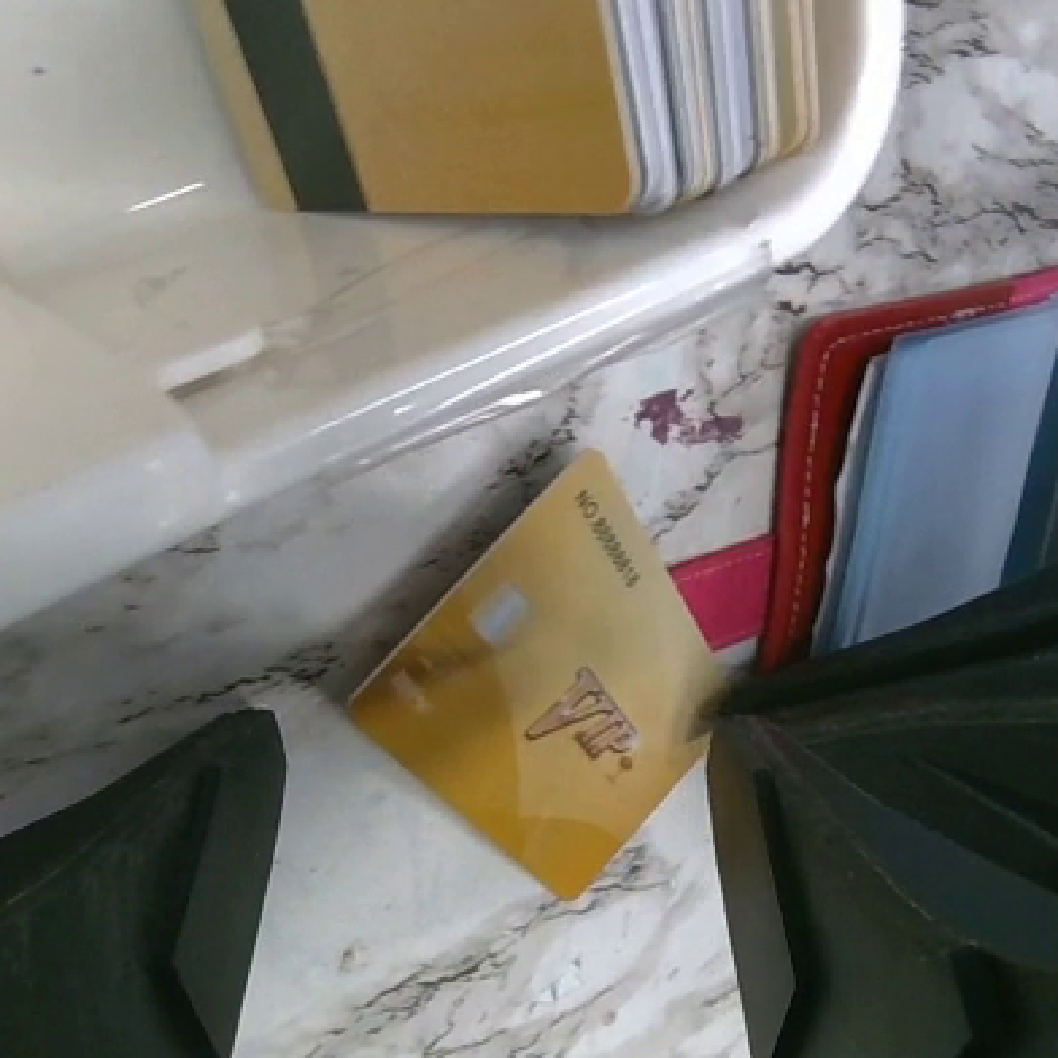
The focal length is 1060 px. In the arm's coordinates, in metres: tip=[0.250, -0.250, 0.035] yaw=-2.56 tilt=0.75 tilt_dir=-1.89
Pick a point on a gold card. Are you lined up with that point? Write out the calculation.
Gold card: at (546, 700)
Going straight down, the gripper lands at: (436, 696)
Gap right in the image ≈ 0.021 m
Gap up in the image ≈ -0.009 m
Image right, in the arm's axes = (cos(yaw), sin(yaw)) = (cos(-2.56), sin(-2.56)) = (-0.836, -0.549)
Image up, in the arm's axes = (-sin(yaw), cos(yaw)) = (0.549, -0.836)
Move = gap right × image right + gap up × image up = 0.021 × (-0.836, -0.549) + (-0.009) × (0.549, -0.836) = (-0.022, -0.004) m
New position = tip + move = (0.250, -0.250) + (-0.022, -0.004) = (0.228, -0.254) m
Length of the move = √((-0.022)² + (-0.004)²) = 0.022 m
Lined up (within 0.02 m)? 0.022 ≥ 0.02, so no
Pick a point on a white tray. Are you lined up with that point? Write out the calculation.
White tray: at (1, 338)
Going straight down, the gripper lands at: (436, 696)
Gap right in the image ≈ -0.053 m
Gap up in the image ≈ 0.063 m
Image right, in the arm's axes = (cos(yaw), sin(yaw)) = (cos(-2.56), sin(-2.56)) = (-0.836, -0.549)
Image up, in the arm's axes = (-sin(yaw), cos(yaw)) = (0.549, -0.836)
Move = gap right × image right + gap up × image up = -0.053 × (-0.836, -0.549) + 0.063 × (0.549, -0.836) = (0.079, -0.024) m
New position = tip + move = (0.250, -0.250) + (0.079, -0.024) = (0.329, -0.274) m
Length of the move = √(0.079² + (-0.024)²) = 0.083 m
Lined up (within 0.02 m)? 0.083 ≥ 0.02, so no
